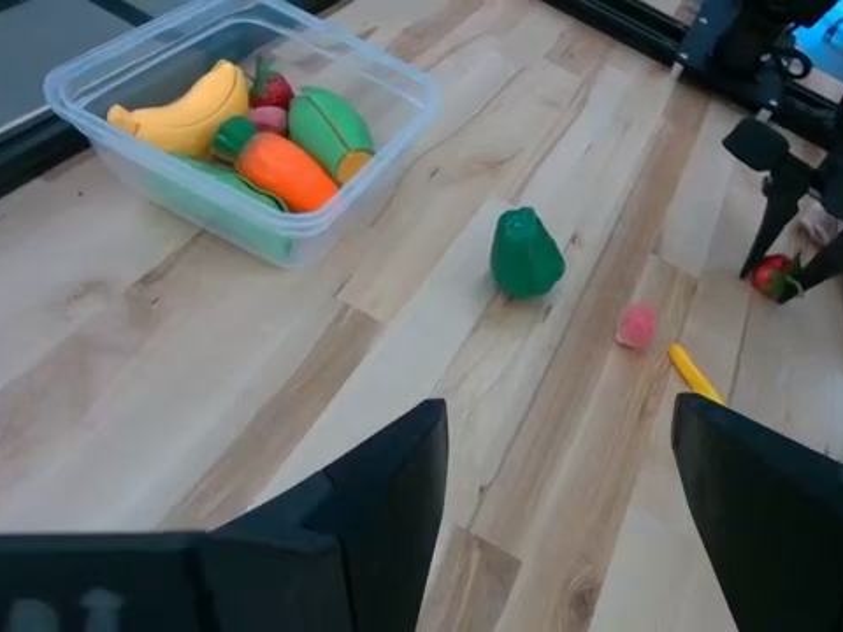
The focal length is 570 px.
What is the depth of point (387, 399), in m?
0.324
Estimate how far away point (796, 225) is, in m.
0.533
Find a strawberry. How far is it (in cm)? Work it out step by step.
Pixel: (771, 274)
Edge pixels: (760, 292), (789, 257)
Size in the image = √((789 − 760)² + (292 − 257)²) = 45 px
True size ≈ 3.7 cm
Depth = focal length × true size ÷ size in the image = 570 × 3.7 ÷ 45 = 46.9 cm
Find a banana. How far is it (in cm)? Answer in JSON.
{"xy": [178, 125], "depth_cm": 34.6}
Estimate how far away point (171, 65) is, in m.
0.356
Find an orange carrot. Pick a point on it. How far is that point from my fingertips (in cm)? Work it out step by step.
Where the fingertips would meet: pixel (558, 421), depth ≈ 11.0 cm
Orange carrot: pixel (276, 164), depth ≈ 35.0 cm
Ahead = object depth − fingertip depth = 35.0 − 11.0 = 24.0 cm
Right of the fingertips ≈ -15.2 cm
Down from the fingertips ≈ -11.7 cm
Straight-line distance = √(ahead² + right² + down²) = √(24.0² + (-15.2)² + (-11.7)²) = 30.7 cm
